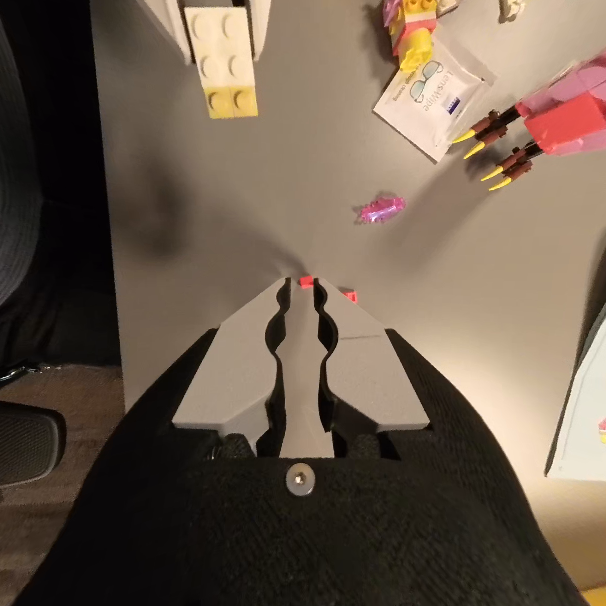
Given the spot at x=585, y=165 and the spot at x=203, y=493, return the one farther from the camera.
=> the spot at x=585, y=165
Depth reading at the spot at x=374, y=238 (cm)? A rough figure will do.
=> 16 cm
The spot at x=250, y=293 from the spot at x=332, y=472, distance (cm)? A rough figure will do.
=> 12 cm
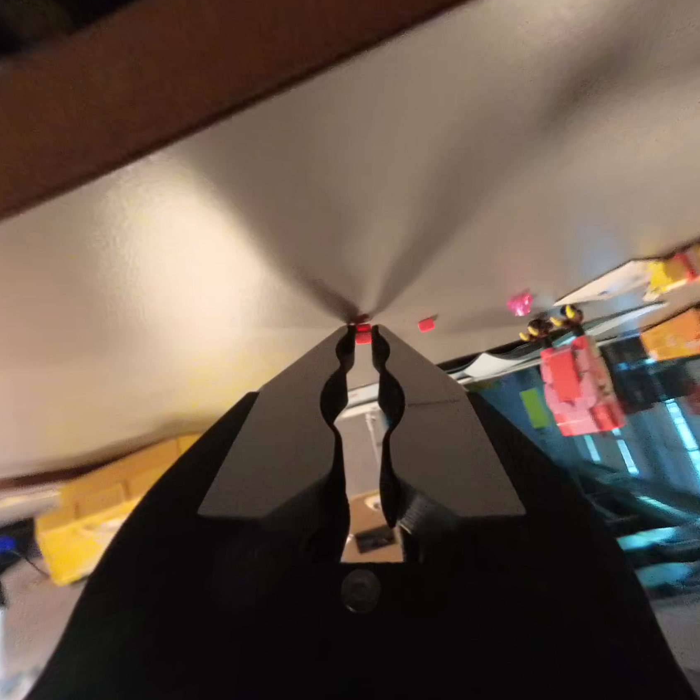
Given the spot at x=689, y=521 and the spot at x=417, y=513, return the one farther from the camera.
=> the spot at x=689, y=521
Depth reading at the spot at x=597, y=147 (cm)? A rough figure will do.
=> 8 cm
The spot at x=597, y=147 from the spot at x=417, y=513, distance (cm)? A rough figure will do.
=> 10 cm
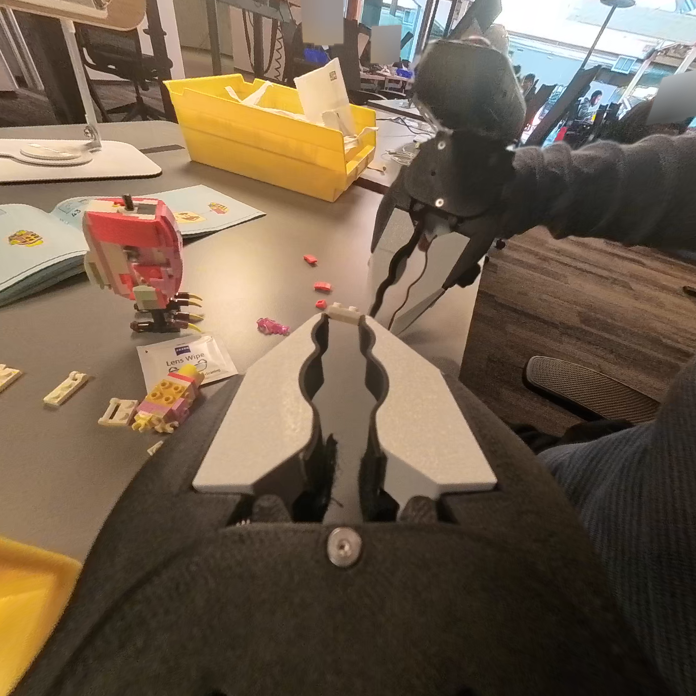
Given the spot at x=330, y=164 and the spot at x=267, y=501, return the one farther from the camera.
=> the spot at x=330, y=164
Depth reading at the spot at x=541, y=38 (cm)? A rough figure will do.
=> 407 cm
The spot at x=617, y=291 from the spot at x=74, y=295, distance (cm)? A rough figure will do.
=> 287 cm
